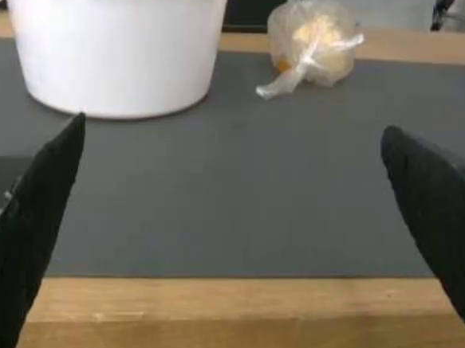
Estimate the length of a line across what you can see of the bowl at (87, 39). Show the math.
Real span ≈ 17.7 cm
Edges: (15, 38), (218, 41)
Span in the image = √((218 − 15)² + (41 − 38)²) = 203 px
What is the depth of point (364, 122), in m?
0.366
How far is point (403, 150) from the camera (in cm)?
10.6
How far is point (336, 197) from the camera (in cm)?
26.3
